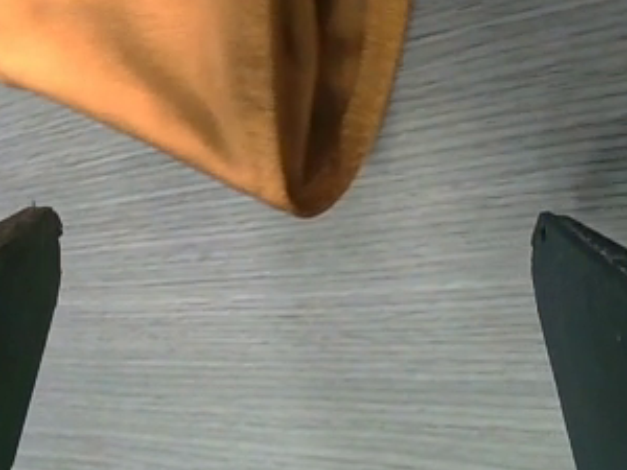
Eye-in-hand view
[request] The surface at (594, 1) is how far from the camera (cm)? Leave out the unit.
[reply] 13.8
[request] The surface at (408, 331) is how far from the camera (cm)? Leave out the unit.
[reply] 19.1
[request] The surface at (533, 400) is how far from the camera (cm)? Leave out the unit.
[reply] 18.1
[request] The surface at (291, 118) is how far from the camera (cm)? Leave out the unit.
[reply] 15.5
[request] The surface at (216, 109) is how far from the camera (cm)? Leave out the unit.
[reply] 16.1
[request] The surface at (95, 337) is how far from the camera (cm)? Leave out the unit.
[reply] 25.5
